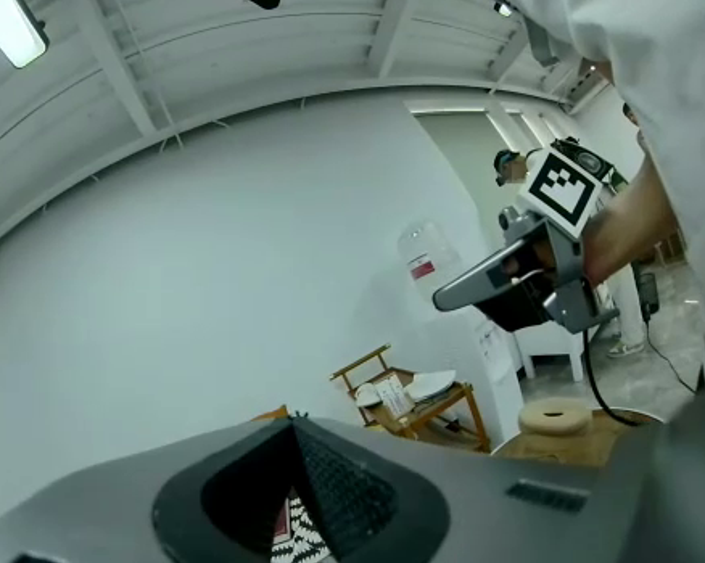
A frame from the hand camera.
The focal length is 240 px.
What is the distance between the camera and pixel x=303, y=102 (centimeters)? ~194.8 cm.
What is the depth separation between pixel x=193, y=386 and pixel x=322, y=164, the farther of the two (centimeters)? ~67.8 cm.
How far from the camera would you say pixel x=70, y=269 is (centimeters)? ~100.7 cm.
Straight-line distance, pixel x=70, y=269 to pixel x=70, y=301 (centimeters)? ~25.6 cm.
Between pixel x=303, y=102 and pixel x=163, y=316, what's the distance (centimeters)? ~218.2 cm.
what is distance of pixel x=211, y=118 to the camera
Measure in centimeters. ~140.0 cm.
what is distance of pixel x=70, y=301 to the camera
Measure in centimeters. ~96.4 cm.
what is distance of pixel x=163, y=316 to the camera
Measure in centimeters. ~119.1 cm.
